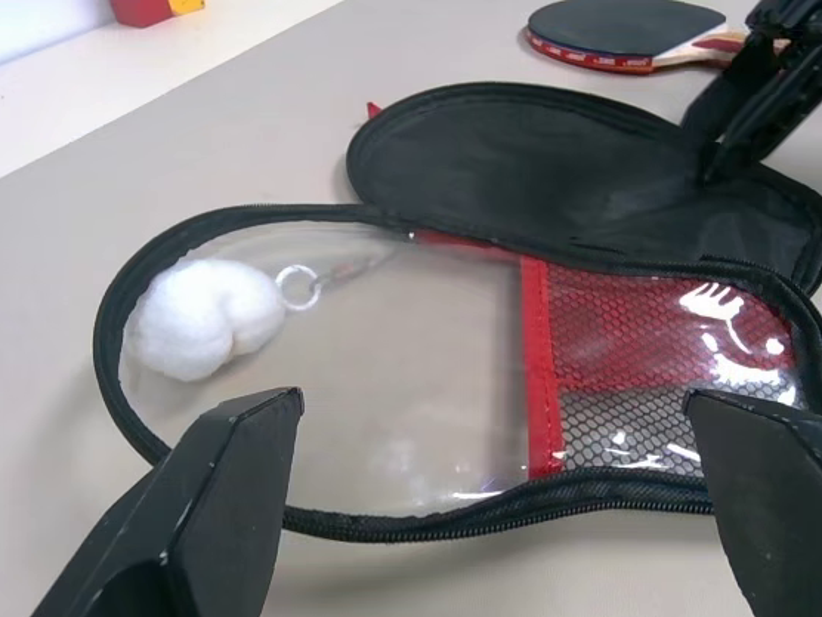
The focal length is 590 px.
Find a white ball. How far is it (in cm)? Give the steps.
Position in the image: (206, 311)
Endpoints: (134, 351), (269, 279)
Span in the image = √((269 - 134)² + (351 - 279)²) = 153 px
Actual span ≈ 5.4 cm
Depth = focal length · actual span / span in the image = 590 · 5.4 / 153 = 20.8 cm
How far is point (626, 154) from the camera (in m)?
0.342
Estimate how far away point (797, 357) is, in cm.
21.7
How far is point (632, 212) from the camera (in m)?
0.304
